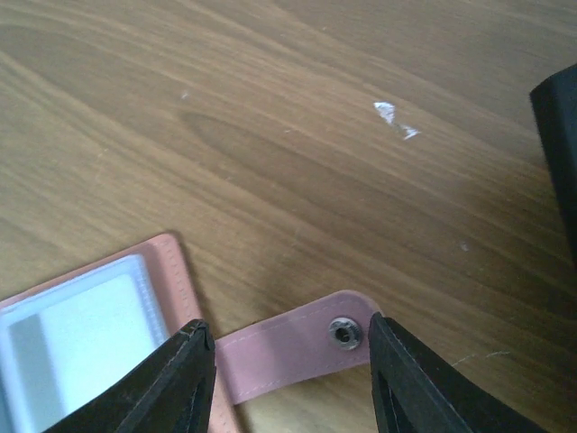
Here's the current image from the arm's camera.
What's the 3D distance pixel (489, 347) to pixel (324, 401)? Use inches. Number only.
2.2
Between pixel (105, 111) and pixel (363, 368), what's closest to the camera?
pixel (363, 368)
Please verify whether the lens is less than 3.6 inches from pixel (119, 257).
No
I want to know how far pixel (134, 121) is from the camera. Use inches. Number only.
5.3
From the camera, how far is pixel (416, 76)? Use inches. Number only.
5.0
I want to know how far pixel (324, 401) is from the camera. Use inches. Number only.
4.5
